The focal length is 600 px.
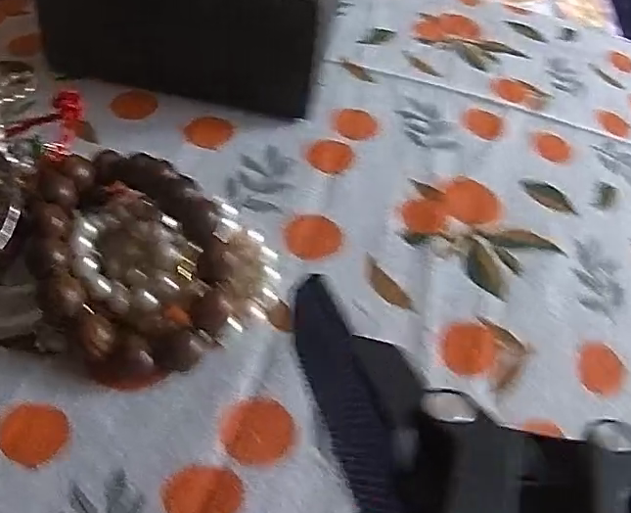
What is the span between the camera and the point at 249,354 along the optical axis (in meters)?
0.181

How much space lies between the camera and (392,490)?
0.081 m

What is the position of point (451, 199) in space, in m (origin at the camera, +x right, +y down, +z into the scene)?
(0.054, -0.020, 0.235)

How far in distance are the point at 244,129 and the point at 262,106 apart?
0.013 m

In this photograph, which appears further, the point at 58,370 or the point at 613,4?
the point at 613,4

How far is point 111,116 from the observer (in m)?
0.237

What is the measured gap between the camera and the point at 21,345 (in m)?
0.167

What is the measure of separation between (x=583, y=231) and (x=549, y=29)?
0.164 meters

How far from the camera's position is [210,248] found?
175mm

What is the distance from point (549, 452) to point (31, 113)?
0.769 ft

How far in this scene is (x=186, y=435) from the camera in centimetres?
16.1

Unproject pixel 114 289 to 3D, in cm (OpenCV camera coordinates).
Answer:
(-5.6, 1.0, 16.6)

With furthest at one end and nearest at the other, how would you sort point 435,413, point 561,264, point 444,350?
point 561,264
point 444,350
point 435,413

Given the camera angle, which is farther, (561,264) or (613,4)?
(613,4)

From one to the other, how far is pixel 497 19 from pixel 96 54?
0.236 meters

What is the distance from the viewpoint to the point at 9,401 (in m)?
0.155

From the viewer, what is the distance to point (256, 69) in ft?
0.761

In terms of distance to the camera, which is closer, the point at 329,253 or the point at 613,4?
the point at 329,253

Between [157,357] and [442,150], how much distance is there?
0.150 m

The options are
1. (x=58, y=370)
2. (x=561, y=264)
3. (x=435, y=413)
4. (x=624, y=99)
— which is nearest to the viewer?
(x=435, y=413)

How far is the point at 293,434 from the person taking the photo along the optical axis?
0.167m

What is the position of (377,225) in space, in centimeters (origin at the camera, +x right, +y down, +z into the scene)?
(2.3, -1.1, 22.1)

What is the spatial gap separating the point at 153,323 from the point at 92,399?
1.13 inches
